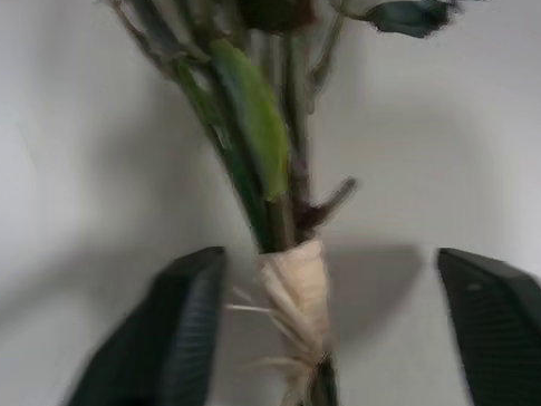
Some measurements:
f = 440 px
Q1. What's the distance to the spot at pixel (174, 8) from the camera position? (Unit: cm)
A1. It's 10.2 centimeters away.

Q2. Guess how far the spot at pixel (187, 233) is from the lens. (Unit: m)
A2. Estimated at 0.107 meters.

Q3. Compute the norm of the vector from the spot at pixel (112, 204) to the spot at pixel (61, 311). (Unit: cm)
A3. I'd say 2.8 centimeters.

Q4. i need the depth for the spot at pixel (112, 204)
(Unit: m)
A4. It's roughly 0.110 meters from the lens.

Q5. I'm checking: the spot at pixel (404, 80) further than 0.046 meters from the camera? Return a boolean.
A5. true

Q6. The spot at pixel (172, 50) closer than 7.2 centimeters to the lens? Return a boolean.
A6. false

